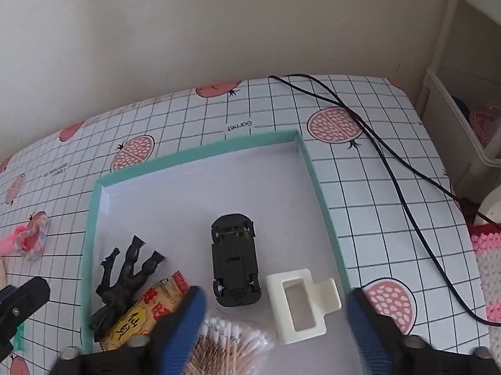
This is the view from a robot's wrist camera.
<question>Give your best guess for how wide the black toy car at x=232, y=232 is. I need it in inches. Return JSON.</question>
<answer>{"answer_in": 1.3}</answer>
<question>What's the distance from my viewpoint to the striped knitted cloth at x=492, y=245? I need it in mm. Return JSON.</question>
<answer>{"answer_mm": 197}</answer>
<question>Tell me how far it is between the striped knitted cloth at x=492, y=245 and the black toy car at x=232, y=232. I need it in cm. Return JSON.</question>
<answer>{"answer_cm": 26.3}</answer>
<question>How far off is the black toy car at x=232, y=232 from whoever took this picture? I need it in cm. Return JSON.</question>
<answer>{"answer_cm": 19.8}</answer>
